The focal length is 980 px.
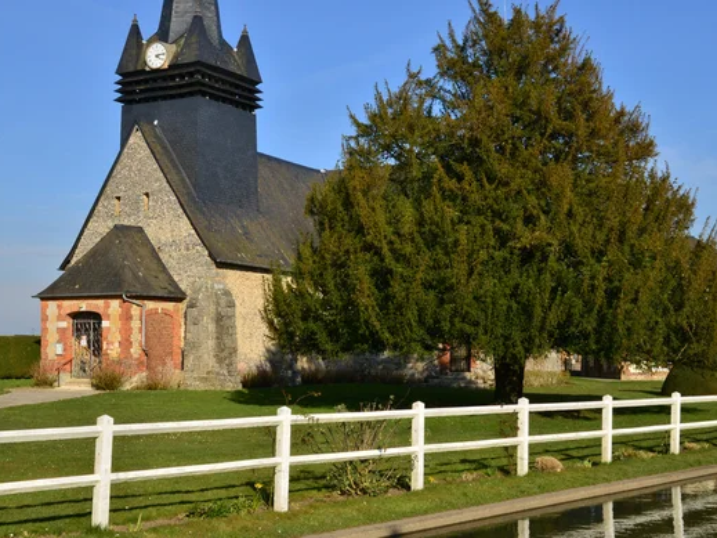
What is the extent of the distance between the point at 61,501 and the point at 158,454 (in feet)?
15.2

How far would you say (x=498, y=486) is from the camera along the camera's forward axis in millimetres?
13026

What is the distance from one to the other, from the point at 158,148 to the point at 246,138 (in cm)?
419

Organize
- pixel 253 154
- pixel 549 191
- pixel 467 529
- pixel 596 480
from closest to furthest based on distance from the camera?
1. pixel 467 529
2. pixel 596 480
3. pixel 549 191
4. pixel 253 154

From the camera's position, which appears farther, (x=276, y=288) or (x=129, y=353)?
(x=129, y=353)

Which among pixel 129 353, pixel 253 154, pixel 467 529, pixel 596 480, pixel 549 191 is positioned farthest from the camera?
pixel 253 154

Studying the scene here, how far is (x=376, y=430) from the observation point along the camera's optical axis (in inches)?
502

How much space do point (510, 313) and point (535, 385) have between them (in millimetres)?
18088

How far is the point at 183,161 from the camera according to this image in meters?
37.2

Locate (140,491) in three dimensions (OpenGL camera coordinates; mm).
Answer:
(-2728, -2781, -12273)

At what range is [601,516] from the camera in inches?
452

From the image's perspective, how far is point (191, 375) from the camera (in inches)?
1349

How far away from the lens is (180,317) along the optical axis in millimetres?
35140

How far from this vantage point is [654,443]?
19.3 meters

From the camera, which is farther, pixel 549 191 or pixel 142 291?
pixel 142 291

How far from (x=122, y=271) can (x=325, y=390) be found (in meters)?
8.12

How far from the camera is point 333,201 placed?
24.3 m

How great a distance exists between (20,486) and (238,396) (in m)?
21.9

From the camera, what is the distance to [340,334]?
23979 mm

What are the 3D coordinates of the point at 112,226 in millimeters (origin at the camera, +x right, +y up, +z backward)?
(-9270, 1615, -37031)

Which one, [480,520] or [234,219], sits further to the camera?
[234,219]

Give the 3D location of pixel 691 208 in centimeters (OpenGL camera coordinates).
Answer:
(806, 147, -2354)

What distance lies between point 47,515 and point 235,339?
24853mm
